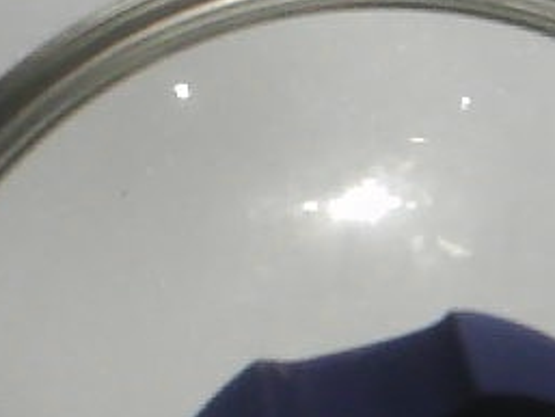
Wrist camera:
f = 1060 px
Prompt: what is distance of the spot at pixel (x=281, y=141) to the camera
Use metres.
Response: around 0.276 m

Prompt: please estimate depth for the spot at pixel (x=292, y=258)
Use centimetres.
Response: around 27.4 cm

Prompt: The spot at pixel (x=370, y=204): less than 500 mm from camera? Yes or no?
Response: yes

